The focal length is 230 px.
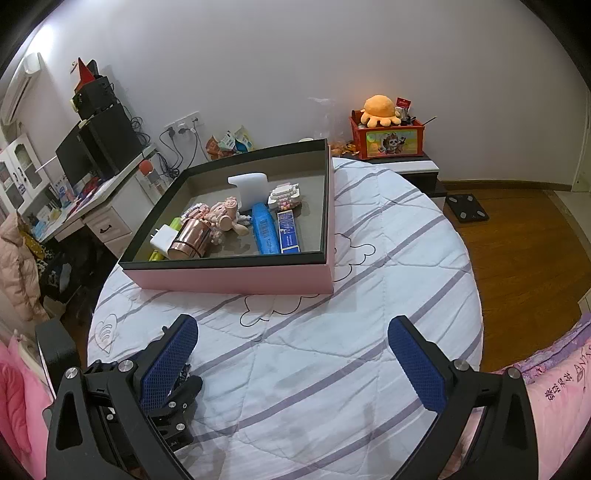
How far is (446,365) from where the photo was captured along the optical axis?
0.063m

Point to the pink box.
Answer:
(229,281)

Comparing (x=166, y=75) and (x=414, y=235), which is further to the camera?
(x=166, y=75)

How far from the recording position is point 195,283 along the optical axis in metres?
0.243

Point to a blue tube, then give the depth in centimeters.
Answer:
(264,233), 27.0 centimeters

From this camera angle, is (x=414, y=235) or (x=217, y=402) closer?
(x=217, y=402)

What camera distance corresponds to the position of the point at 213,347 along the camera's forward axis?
8.10 inches

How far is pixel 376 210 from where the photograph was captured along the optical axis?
272 mm

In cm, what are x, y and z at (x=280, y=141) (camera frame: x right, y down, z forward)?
(-5.5, -60.5, 113.2)

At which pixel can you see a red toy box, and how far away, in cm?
[388,139], 86.1 cm

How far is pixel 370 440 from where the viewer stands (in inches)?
4.64

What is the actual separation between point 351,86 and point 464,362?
3.926 feet

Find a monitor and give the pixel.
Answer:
[73,156]

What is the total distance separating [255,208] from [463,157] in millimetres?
1478

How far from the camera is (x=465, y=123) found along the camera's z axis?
0.876m

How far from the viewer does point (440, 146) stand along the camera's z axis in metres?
1.037

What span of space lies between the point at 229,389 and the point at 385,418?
0.134m

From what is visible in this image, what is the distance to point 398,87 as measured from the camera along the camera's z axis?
0.826 meters

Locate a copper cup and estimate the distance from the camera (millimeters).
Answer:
(188, 242), 262 millimeters

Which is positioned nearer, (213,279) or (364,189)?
(213,279)

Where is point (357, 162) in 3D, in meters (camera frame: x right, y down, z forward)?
(0.114, -0.156, 0.360)

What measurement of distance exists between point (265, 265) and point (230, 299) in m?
0.073
